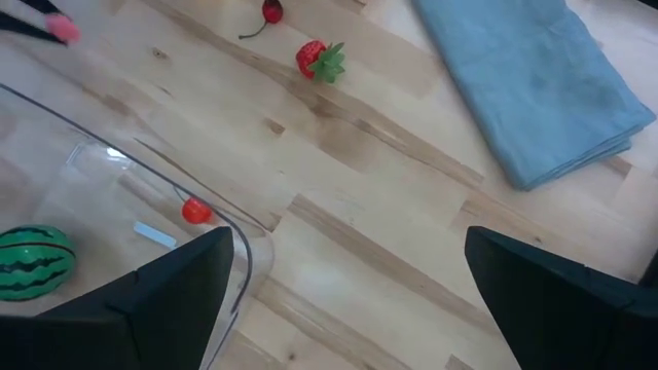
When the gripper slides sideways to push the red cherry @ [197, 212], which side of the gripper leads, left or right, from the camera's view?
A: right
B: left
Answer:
B
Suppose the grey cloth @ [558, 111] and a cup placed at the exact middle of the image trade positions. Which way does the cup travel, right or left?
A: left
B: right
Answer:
B
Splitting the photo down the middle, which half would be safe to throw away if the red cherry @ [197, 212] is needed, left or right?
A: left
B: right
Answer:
B
